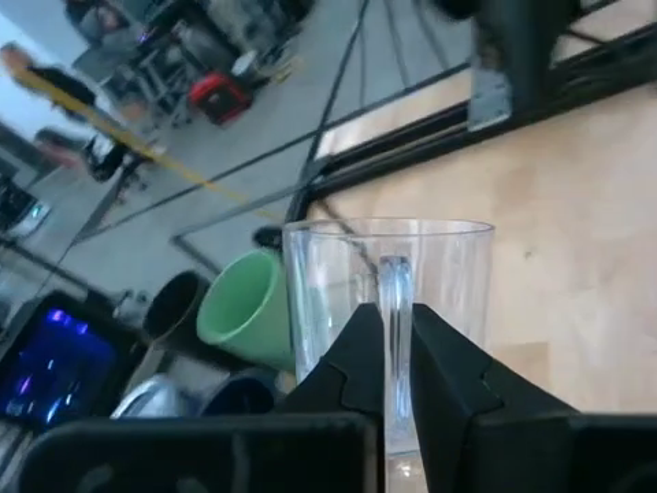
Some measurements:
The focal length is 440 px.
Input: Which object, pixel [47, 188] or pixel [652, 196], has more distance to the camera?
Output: Pixel [47, 188] is more distant.
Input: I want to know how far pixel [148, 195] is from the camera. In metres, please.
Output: The camera is 4.25 meters from pixel [148, 195].
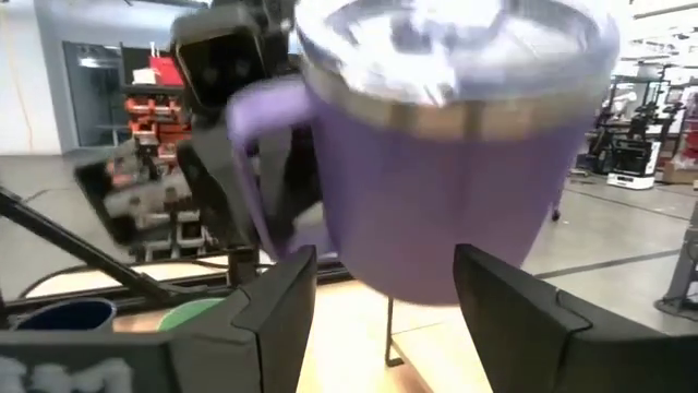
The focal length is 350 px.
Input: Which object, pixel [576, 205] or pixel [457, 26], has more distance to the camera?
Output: Pixel [576, 205] is more distant.
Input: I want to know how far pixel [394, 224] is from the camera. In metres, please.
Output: The camera is 0.12 meters from pixel [394, 224].
